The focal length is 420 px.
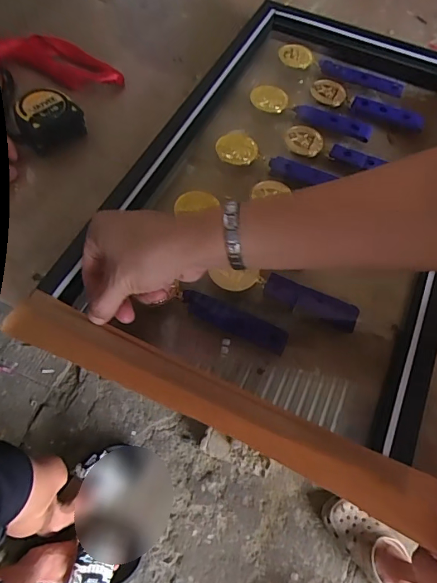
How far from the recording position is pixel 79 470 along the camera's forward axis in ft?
3.159

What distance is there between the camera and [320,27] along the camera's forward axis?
61.0cm

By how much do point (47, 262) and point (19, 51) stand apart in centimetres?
33.7

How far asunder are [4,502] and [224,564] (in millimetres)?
640

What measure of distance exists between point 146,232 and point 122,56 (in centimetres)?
40.4

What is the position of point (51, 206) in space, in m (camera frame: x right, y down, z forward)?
(-0.184, -0.094, 0.467)

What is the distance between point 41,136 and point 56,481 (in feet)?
1.540

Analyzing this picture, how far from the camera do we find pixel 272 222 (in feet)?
0.941

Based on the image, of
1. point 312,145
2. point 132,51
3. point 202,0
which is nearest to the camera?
point 312,145

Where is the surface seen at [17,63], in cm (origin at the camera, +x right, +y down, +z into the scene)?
(-27.3, -31.0, 57.7)

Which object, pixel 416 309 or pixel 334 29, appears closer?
pixel 416 309

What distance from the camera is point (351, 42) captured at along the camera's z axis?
60.6 centimetres

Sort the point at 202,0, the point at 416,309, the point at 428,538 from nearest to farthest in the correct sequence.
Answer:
the point at 428,538 → the point at 416,309 → the point at 202,0

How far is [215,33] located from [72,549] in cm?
104.2

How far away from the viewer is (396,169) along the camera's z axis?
0.913 ft

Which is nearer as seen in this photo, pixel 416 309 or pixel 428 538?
pixel 428 538

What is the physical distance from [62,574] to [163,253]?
0.920 metres

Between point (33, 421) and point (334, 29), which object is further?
point (33, 421)

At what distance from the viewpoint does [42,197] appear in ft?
1.552

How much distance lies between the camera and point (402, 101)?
56.2cm

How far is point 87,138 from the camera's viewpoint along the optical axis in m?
0.517

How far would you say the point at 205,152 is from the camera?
20.76 inches

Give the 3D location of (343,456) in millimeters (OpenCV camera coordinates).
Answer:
(94, 124, 320)
